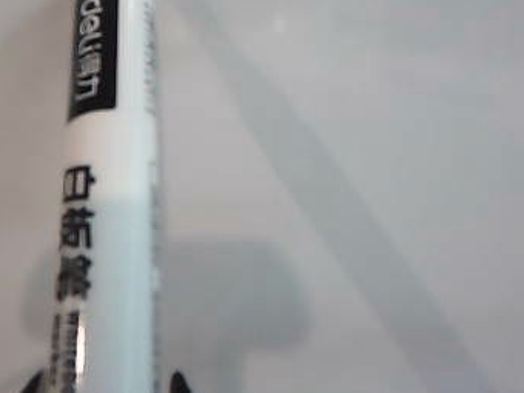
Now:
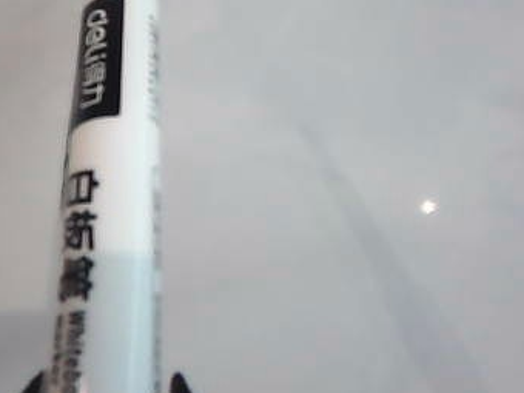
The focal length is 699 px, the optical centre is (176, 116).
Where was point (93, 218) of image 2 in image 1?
moved
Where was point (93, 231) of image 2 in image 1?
moved
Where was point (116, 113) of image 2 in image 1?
moved
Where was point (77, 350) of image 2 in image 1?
moved
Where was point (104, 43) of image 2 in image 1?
moved
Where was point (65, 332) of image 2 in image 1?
on the gripper
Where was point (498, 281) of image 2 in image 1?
out of view
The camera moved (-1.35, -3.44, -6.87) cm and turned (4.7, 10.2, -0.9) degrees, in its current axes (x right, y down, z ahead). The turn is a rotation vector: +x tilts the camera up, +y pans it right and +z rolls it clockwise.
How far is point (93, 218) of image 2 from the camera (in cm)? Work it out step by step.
Match in image 1: it moved, so can't triangulate
Depth ≈ 10.1 cm
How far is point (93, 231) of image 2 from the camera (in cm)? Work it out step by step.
Match in image 1: it moved, so can't triangulate
Depth ≈ 10.0 cm
